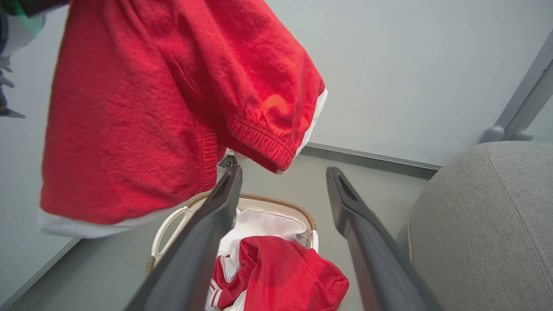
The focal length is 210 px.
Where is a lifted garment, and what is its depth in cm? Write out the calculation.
Position in the image: (151, 107)
Edge pixels: (48, 118), (316, 118)
Size in the image = 316 - 48 = 268 px
True size: about 18.3 cm
Depth = focal length * true size / size in the image = 210 * 18.3 / 268 = 14.3 cm
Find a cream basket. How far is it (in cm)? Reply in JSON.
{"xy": [298, 210], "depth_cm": 45.5}
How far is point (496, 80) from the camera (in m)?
0.467
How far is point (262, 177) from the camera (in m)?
0.744
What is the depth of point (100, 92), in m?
0.119
